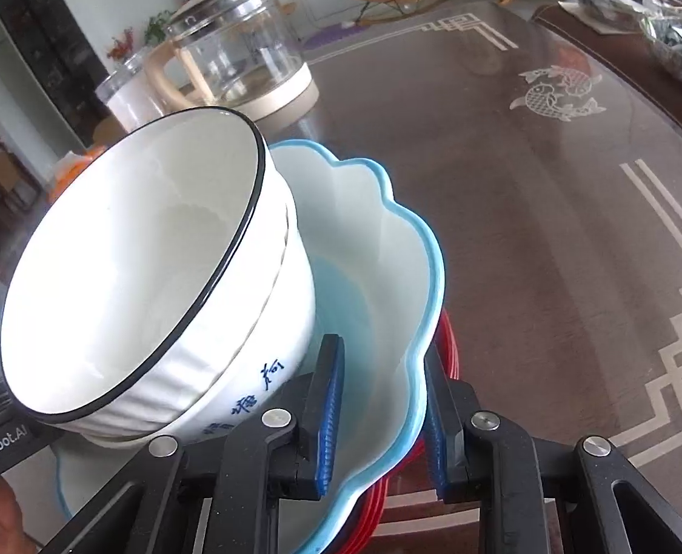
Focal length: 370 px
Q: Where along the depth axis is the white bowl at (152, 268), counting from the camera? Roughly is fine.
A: I'd estimate 0.14m.
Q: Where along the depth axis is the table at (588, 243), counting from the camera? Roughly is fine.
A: I'd estimate 0.18m.
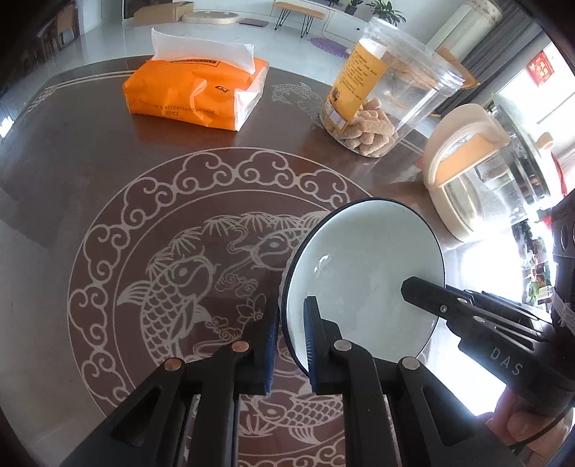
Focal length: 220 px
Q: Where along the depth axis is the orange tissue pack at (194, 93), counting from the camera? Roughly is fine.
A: I'd estimate 0.16m.
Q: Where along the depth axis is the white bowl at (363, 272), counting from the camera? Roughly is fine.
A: I'd estimate 0.15m.
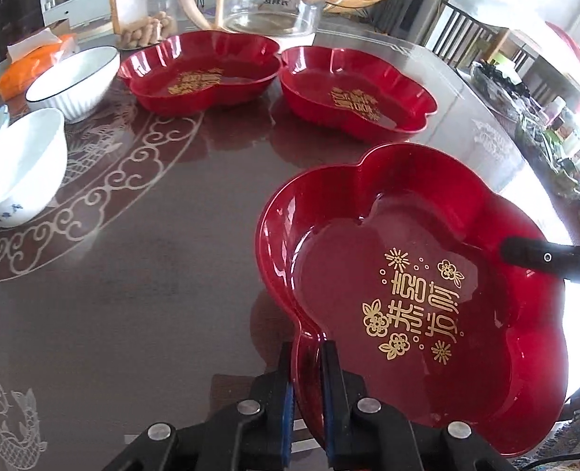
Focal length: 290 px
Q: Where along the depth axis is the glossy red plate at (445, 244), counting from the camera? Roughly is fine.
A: I'd estimate 0.16m.
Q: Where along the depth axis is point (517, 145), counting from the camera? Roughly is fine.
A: I'd estimate 0.50m.
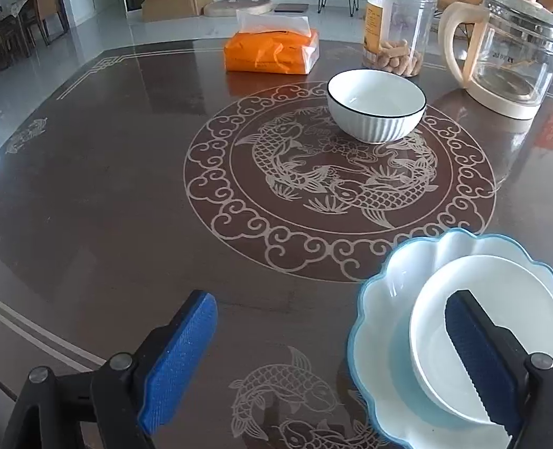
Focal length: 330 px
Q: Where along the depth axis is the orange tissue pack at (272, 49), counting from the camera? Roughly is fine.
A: I'd estimate 0.46m.
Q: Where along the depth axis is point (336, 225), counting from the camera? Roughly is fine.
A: I'd estimate 0.29m.
